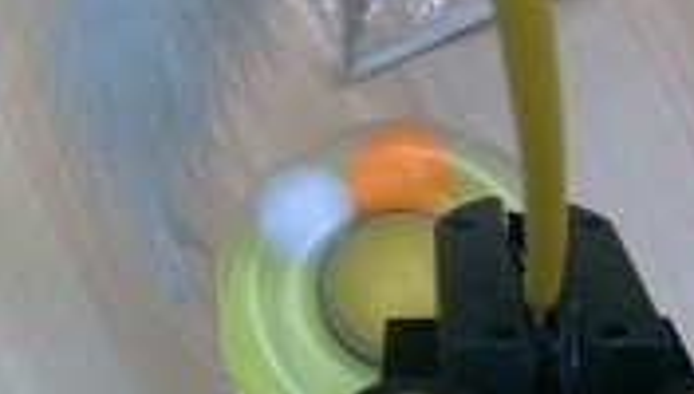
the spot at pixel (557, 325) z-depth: 86 mm
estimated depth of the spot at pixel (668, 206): 362 mm
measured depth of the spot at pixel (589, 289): 89 mm
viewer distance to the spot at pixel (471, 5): 361 mm
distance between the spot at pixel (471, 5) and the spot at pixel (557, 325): 293 mm
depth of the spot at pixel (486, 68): 362 mm
